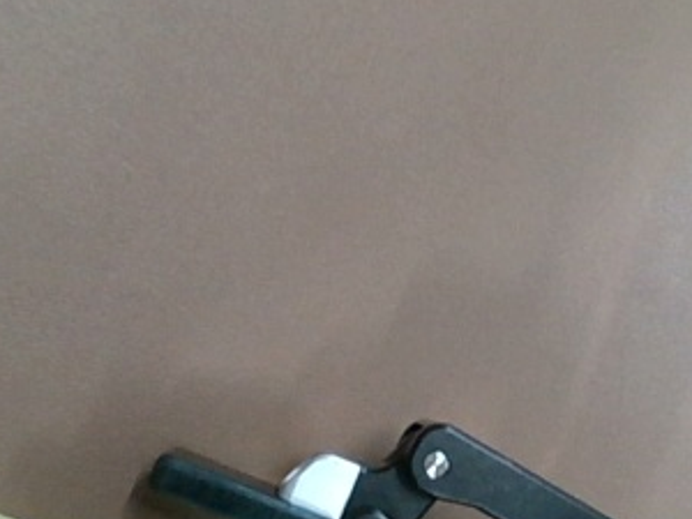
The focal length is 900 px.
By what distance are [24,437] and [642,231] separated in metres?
0.17

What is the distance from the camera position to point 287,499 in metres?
0.18

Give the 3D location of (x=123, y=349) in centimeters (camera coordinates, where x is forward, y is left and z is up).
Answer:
(18.6, 4.5, -1.9)

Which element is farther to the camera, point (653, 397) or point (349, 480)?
point (653, 397)

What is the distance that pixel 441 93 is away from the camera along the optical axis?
217 millimetres

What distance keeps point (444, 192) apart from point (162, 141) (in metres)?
0.07

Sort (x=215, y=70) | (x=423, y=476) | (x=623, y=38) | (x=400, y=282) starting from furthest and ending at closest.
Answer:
(x=623, y=38), (x=400, y=282), (x=215, y=70), (x=423, y=476)

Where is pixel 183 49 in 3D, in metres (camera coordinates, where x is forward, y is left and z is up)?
(0.188, 0.032, 0.042)

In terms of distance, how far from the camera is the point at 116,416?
186 millimetres

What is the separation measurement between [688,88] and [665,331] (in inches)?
2.80

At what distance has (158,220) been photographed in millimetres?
188

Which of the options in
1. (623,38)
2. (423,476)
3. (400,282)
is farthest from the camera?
(623,38)

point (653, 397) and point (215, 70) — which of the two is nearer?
point (215, 70)

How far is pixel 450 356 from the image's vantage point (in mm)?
224

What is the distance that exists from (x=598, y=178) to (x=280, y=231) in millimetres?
95

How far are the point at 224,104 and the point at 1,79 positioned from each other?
0.142ft

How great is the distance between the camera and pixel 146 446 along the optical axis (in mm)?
190

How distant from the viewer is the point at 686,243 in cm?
26.0

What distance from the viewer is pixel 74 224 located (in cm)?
18.0

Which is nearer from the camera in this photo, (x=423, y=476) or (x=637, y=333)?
(x=423, y=476)

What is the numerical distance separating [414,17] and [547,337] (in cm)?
9.0

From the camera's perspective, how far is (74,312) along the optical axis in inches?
7.14

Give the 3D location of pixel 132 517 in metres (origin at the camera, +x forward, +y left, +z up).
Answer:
(0.189, 0.045, -0.055)
